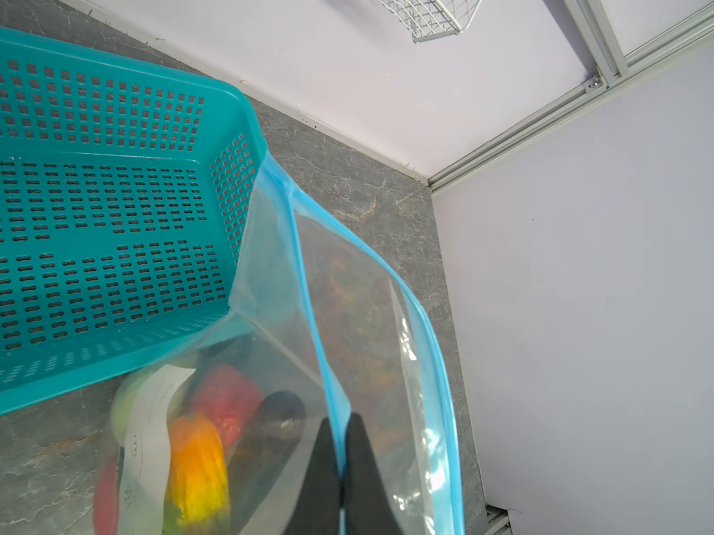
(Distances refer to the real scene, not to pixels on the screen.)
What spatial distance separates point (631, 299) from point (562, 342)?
0.414 feet

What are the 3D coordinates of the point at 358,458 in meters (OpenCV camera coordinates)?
(0.000, 0.043, 0.074)

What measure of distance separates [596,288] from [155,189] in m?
0.736

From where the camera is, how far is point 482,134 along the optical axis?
71.9 centimetres

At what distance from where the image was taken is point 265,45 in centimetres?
45.8

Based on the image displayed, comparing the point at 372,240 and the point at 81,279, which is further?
the point at 372,240

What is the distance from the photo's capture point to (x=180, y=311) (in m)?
0.330

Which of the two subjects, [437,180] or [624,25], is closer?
[624,25]

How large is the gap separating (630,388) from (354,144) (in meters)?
0.645

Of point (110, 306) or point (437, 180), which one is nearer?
point (110, 306)

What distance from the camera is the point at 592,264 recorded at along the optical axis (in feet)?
1.961

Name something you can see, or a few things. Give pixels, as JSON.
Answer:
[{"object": "zipper", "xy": [303, 273]}]

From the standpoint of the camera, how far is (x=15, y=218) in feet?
0.845

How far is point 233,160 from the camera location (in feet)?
1.189

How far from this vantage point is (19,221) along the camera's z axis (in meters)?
0.258

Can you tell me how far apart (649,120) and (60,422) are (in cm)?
91.1

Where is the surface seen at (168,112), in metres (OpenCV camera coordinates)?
(-0.212, -0.162, 0.318)

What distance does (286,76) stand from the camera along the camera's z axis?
0.509 metres
